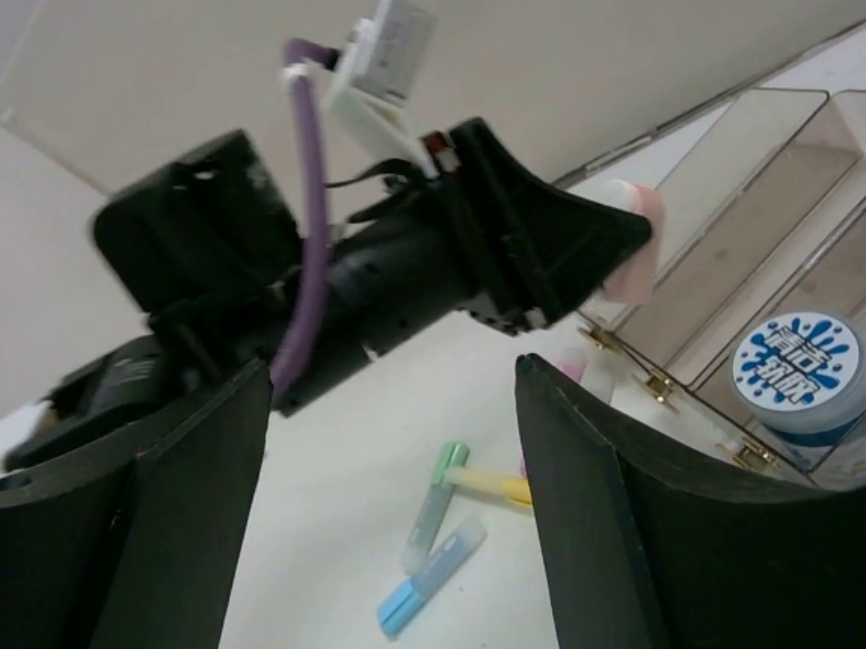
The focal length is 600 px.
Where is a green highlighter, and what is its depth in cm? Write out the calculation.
Location: (456, 453)
Opposite edges: (407, 572), (458, 443)
Size in pixels = sqrt((458 - 407)^2 + (572 - 443)^2) = 139 px
Actual size ≈ 11.7 cm
Distance = focal length * actual size / size in pixels = 600 * 11.7 / 139 = 50.5 cm
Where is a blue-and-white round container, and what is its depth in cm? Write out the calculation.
Location: (807, 373)
Opposite edges: (754, 329), (859, 416)
Size in pixels = sqrt((859 - 754)^2 + (416 - 329)^2) = 136 px
Actual size ≈ 6.3 cm
Distance = focal length * actual size / size in pixels = 600 * 6.3 / 136 = 27.8 cm
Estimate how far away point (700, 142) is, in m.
0.47
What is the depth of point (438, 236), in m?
0.26
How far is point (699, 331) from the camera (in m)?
0.43
